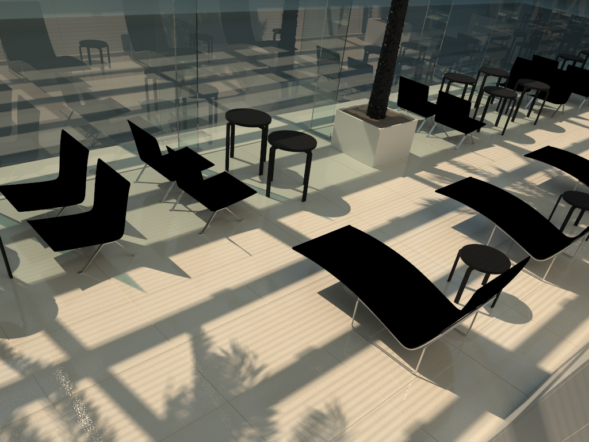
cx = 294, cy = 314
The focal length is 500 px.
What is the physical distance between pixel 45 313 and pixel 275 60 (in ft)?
18.2

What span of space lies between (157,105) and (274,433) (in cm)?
521

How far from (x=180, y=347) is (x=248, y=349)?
63 cm

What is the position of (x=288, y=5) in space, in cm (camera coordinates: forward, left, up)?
(760, 9, 468)

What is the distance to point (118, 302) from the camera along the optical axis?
506 centimetres

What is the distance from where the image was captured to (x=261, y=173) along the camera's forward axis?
7.66 m

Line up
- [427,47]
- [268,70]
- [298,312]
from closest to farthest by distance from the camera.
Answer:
[298,312] < [268,70] < [427,47]

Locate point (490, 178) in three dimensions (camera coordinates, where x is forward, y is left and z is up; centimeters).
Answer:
(860, -336, 232)

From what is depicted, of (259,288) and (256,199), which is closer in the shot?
(259,288)

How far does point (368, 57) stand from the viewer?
9383mm

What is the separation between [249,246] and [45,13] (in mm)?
3380

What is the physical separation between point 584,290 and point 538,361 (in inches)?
68.8

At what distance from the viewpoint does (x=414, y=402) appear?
4.48 metres

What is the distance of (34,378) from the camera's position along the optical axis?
4.21 metres

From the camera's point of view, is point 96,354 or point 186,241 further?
point 186,241

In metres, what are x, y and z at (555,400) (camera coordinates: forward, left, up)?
(3.12, -1.62, -0.54)

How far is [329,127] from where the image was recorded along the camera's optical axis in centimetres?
901

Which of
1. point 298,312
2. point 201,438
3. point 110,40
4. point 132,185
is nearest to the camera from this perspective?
point 201,438

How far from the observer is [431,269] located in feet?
20.3

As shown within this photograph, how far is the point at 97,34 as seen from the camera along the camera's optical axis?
6026 mm

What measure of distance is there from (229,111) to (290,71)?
163 cm

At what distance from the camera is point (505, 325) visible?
549 cm
